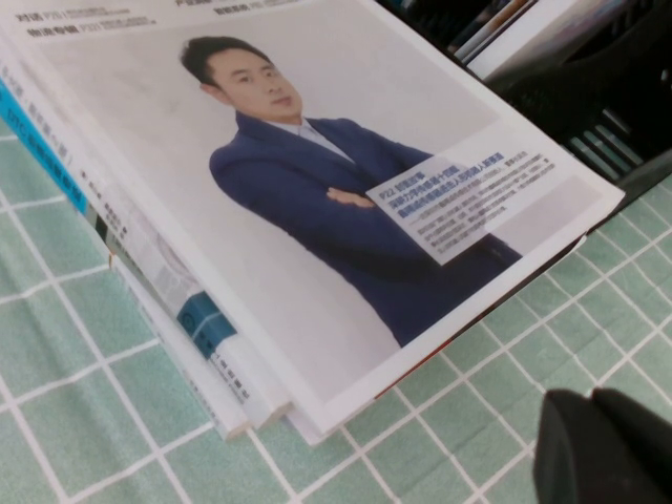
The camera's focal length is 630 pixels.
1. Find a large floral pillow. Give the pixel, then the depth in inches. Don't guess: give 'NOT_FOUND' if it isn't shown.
NOT_FOUND
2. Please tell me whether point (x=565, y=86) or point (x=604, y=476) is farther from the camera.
point (x=565, y=86)
